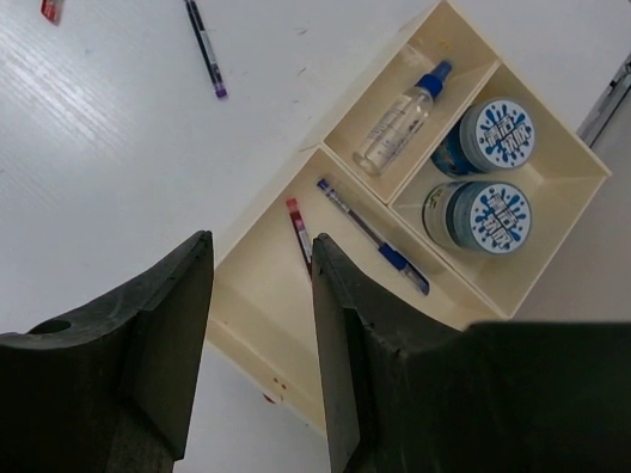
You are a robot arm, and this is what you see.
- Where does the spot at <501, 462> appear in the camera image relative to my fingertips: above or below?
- below
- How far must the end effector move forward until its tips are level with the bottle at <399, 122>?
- 0.233 meters
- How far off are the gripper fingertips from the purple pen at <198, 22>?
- 0.309 meters
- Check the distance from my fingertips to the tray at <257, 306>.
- 0.279 meters
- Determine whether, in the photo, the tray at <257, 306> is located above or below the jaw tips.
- below
